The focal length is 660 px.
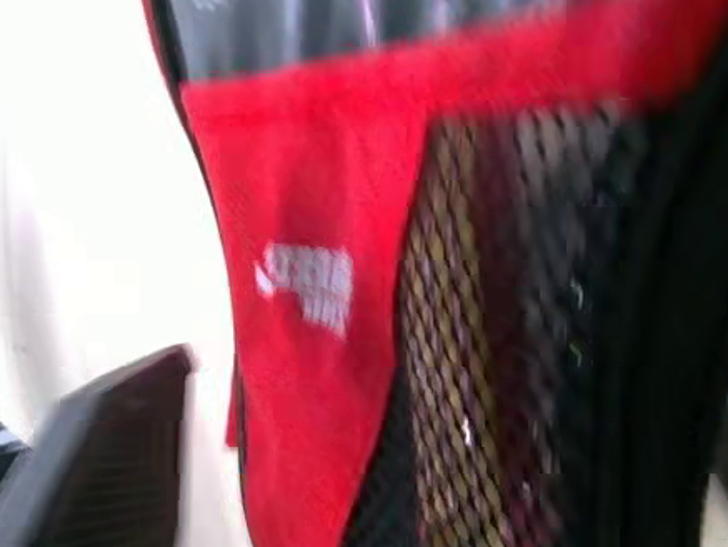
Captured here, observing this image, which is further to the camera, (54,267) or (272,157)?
(54,267)

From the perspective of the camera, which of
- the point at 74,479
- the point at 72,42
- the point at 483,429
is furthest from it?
the point at 72,42

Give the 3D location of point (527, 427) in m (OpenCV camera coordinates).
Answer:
(0.022, 0.021, 0.089)

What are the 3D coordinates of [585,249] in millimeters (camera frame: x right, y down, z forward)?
(26, -3, 79)

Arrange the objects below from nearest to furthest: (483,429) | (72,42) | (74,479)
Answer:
(74,479), (483,429), (72,42)

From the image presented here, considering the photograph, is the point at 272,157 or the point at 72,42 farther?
the point at 72,42

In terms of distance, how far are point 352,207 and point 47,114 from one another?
0.590ft

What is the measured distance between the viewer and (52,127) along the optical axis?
23.4 centimetres

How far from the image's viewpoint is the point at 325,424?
4.83 inches

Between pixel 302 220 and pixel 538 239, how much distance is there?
0.05 meters

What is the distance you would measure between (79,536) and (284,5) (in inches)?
3.41

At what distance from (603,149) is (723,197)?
0.045ft

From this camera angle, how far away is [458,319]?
0.09 meters

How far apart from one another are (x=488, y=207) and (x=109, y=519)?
59 millimetres

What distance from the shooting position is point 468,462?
96mm

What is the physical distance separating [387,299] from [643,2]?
0.174ft

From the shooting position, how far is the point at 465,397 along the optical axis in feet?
0.31

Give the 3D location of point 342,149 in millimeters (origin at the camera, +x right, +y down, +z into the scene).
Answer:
(-3, -19, 104)

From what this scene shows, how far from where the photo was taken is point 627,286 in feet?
0.25

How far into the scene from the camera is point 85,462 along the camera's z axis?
0.07m

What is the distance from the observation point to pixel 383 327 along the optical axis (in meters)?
0.11

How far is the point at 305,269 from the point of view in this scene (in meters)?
0.12

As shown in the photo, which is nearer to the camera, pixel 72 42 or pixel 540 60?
pixel 540 60
